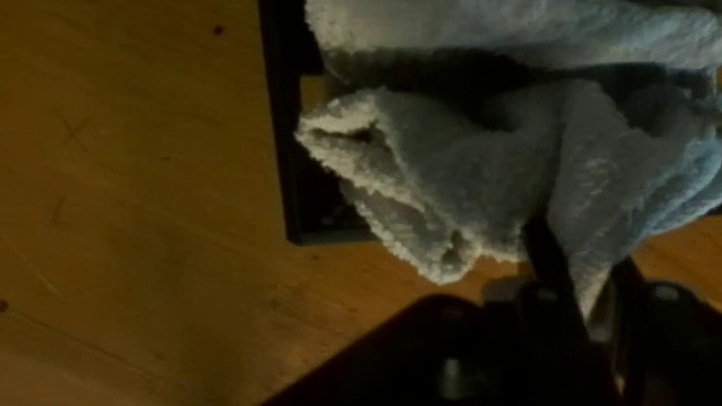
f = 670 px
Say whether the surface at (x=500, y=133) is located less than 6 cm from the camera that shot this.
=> no
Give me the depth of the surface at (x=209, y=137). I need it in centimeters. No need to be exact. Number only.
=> 32
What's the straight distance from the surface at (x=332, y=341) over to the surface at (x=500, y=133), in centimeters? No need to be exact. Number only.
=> 20
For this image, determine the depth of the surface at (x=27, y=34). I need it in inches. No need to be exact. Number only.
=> 13
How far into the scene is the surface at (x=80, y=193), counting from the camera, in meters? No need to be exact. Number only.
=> 0.33
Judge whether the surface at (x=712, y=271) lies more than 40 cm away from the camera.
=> no
